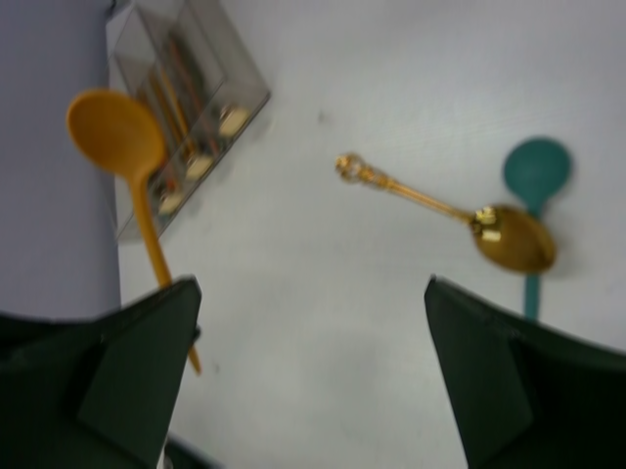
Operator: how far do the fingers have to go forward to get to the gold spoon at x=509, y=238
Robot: 8.4 centimetres.
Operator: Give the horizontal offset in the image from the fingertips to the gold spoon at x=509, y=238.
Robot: 13.3 centimetres right.
